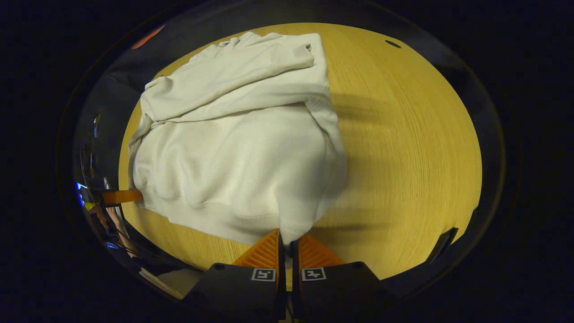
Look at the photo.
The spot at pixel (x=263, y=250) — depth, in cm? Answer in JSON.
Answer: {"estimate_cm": 9.5}
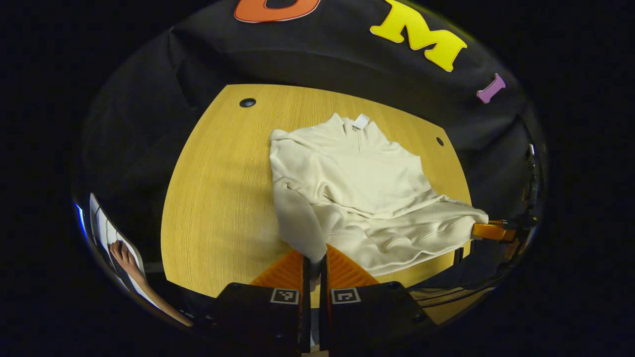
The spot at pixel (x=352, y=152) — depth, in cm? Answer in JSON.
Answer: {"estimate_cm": 33.4}
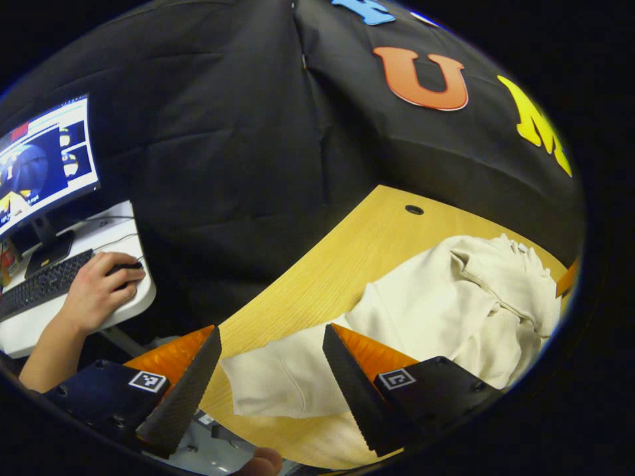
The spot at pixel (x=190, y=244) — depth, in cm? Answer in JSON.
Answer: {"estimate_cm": 63.5}
